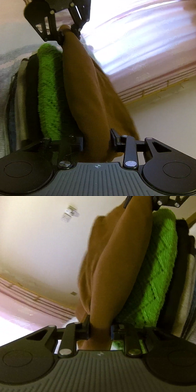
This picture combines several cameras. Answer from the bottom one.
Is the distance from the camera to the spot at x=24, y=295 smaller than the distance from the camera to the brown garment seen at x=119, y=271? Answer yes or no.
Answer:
no
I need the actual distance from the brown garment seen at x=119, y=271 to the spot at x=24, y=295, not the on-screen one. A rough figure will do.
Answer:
approximately 1880 millimetres
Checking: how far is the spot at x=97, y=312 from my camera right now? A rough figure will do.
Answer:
approximately 115 millimetres
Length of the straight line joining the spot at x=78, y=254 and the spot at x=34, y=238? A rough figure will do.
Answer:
approximately 570 millimetres
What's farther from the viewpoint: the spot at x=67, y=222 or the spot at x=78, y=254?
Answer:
the spot at x=78, y=254
